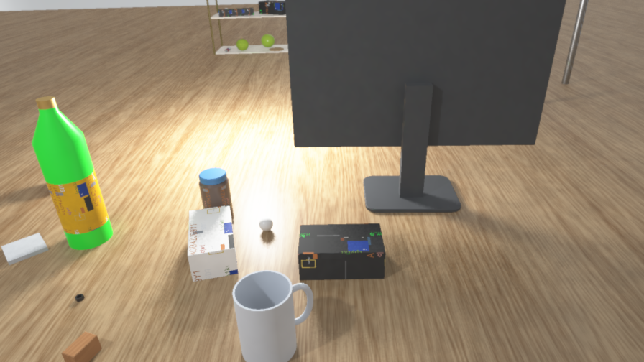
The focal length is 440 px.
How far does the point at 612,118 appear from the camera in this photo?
4.901 ft

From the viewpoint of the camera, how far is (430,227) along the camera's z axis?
0.956 m

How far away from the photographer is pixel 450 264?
0.843 meters

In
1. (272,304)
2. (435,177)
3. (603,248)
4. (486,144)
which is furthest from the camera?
(435,177)

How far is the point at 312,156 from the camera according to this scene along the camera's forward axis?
129.2cm

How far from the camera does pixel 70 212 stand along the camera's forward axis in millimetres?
876

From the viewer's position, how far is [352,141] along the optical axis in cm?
101.8

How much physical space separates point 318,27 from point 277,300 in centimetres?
54.7

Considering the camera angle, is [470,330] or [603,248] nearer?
[470,330]

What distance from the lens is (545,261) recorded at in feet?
2.766

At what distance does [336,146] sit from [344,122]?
0.200 ft

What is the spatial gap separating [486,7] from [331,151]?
0.597m

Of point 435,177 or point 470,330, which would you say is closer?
point 470,330

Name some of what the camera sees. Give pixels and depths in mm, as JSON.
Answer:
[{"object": "ball", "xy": [266, 224], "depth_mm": 942}, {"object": "mug", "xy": [271, 324], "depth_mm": 607}, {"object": "block", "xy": [83, 348], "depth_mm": 651}, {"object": "bottle", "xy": [70, 177], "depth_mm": 847}]

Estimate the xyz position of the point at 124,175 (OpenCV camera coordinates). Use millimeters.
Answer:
(-545, -15, 1219)

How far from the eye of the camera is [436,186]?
109.5cm

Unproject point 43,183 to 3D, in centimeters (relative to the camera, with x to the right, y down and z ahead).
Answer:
(-75.1, 0.7, 119.0)

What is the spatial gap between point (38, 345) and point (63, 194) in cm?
28.7
